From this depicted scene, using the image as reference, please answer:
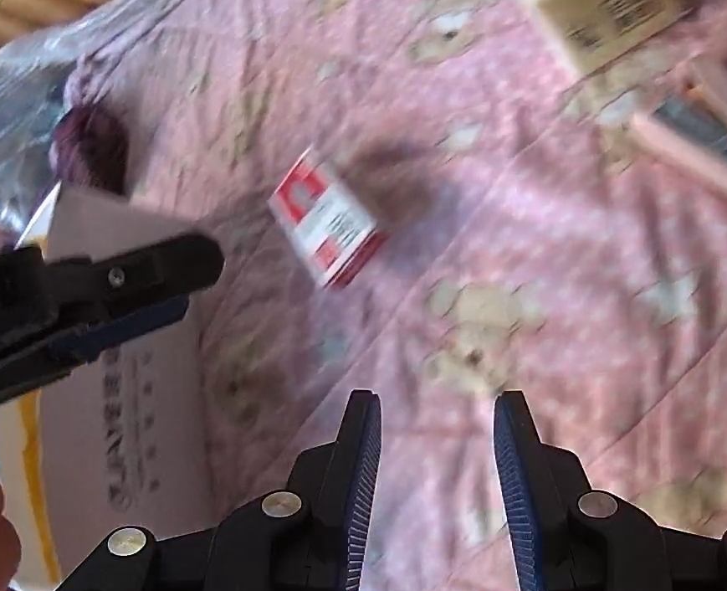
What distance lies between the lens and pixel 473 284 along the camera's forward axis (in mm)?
235

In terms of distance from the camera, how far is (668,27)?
0.602 feet

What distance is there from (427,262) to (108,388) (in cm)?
21.8

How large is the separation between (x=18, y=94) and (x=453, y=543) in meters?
0.883

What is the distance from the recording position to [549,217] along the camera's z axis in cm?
21.4

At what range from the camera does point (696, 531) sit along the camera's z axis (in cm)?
15.4

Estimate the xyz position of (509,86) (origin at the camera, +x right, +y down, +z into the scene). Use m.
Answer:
(0.071, -0.104, 0.235)

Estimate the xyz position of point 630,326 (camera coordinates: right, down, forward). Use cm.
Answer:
(10.5, 1.3, 18.6)

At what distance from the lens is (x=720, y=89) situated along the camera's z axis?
152 millimetres

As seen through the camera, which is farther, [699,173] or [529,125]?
[529,125]

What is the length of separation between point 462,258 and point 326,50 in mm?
192

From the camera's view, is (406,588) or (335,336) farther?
(335,336)

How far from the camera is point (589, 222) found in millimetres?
202

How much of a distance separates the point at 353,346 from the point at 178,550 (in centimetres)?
20.2

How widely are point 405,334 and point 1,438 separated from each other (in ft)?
1.394

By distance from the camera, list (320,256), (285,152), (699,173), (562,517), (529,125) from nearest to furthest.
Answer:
(562,517), (699,173), (529,125), (320,256), (285,152)

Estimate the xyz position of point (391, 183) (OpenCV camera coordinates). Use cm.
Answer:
(1.4, -6.0, 27.3)

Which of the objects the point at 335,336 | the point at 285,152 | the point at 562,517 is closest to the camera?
the point at 562,517

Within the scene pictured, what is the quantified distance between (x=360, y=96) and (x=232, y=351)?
0.186 meters

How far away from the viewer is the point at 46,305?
111 mm

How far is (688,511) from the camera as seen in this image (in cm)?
15.8

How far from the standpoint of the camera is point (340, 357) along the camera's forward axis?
281 mm

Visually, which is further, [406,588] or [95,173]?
[95,173]
